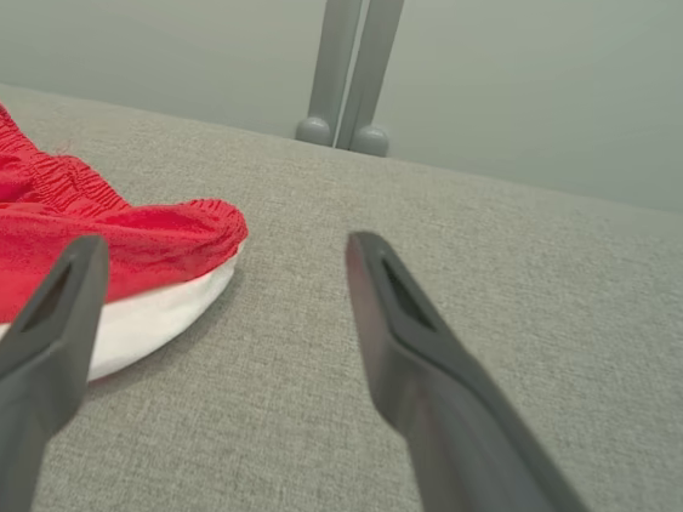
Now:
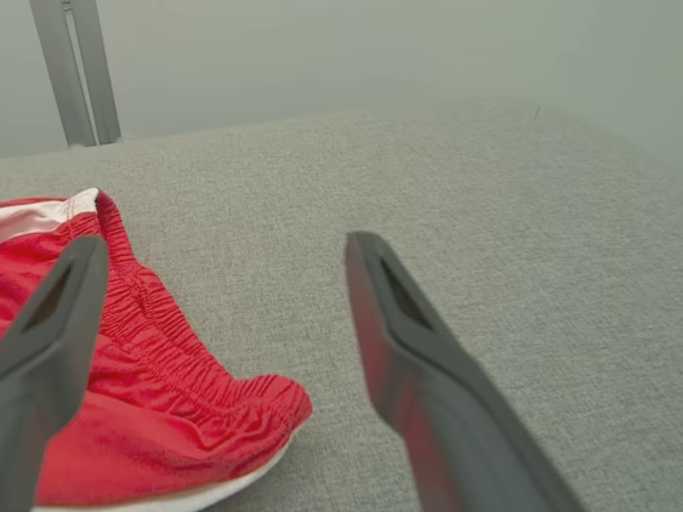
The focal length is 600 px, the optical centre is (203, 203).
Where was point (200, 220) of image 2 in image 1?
[579, 380]
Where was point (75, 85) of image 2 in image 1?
[345, 50]
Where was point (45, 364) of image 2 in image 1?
on the gripper
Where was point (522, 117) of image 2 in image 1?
out of view
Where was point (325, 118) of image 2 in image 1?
out of view
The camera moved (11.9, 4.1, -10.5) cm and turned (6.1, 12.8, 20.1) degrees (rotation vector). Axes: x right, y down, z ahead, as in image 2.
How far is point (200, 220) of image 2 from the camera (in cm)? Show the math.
Match in image 1: (579, 380)
Lens distortion: small
With the camera's turn undone = (579, 380) rotated by (-6.1, -12.8, -20.1) degrees = (465, 319)
Shift in x = 465 − 200 = 265 px
Pixels from centre = 465 − 203 = 262 px
Depth = (focal length × move right − pixels from centre × move ahead) ÷ shift = (600 × 11.9 − 262 × (-10.5)) ÷ 265 = (7140 − (-2751)) ÷ 265 = 9891 ÷ 265 = 37.3 cm
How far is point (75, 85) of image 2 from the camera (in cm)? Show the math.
Match in image 1: (345, 50)
Lens distortion: small
With the camera's turn undone = (345, 50) rotated by (-6.1, -12.8, -20.1) degrees = (162, 103)
Shift in x = 162 − 75 = 87 px
Pixels from centre = 162 − 203 = -41 px
Depth = (focal length × move right − pixels from centre × move ahead) ÷ shift = (600 × 11.9 − (-41) × (-10.5)) ÷ 87 = (7140 − 430.5) ÷ 87 = 6709.5 ÷ 87 = 77.1 cm
